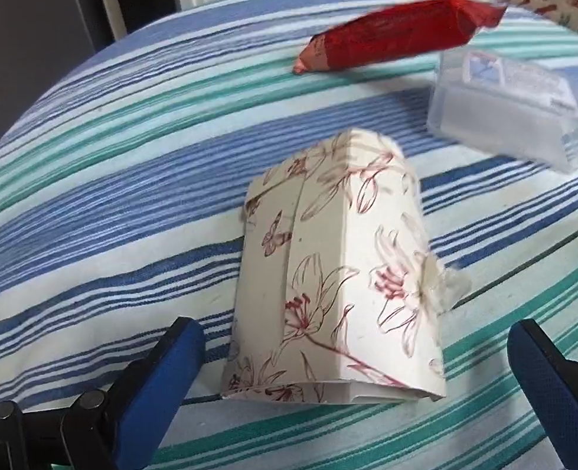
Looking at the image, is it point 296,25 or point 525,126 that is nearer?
point 525,126

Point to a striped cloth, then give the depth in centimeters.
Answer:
[61, 205], 16.7 centimeters

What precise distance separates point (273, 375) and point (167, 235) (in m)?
0.085

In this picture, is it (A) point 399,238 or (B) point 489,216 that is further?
(B) point 489,216

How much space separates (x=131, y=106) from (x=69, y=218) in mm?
88

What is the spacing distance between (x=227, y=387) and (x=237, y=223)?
0.222 ft

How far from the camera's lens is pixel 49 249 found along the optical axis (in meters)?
0.152

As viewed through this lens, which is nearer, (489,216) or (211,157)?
(489,216)

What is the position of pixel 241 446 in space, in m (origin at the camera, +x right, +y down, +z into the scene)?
(-0.018, 0.067, 0.102)

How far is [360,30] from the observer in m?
0.175

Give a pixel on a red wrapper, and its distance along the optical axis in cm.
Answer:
(398, 30), 15.7 cm

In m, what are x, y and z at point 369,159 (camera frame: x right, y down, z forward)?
(0.025, -0.023, 0.109)

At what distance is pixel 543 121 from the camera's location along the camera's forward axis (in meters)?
0.134

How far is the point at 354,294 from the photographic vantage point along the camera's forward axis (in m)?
0.088

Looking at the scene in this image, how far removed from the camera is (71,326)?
0.424 ft

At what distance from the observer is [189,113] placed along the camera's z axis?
0.646ft

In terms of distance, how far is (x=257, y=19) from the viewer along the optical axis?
0.265m

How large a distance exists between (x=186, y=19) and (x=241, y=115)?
0.175 metres

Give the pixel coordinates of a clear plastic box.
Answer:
(510, 117)

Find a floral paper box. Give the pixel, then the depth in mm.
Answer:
(339, 275), 90 mm

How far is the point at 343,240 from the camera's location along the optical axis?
0.095 metres
